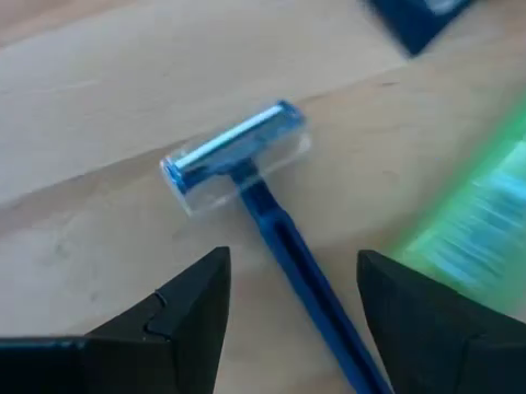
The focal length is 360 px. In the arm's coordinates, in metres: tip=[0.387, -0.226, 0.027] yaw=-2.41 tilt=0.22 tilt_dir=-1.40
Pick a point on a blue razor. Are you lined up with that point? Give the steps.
Blue razor: pixel (224, 157)
Going straight down, the gripper lands at: (289, 253)
Error right in the image ≈ -0.021 m
Error up in the image ≈ 0.032 m
Image right, in the arm's axes = (cos(yaw), sin(yaw)) = (cos(-2.41), sin(-2.41)) = (-0.744, -0.668)
Image up, in the arm's axes = (-sin(yaw), cos(yaw)) = (0.668, -0.744)
Move = error right × image right + error up × image up = -0.021 × (-0.744, -0.668) + 0.032 × (0.668, -0.744) = (0.037, -0.010) m
New position = tip + move = (0.387, -0.226) + (0.037, -0.010) = (0.424, -0.236) m
Distance to move = √(0.037² + (-0.010)²) = 0.038 m
Lined up (within 0.02 m)? 0.038 ≥ 0.02, so no
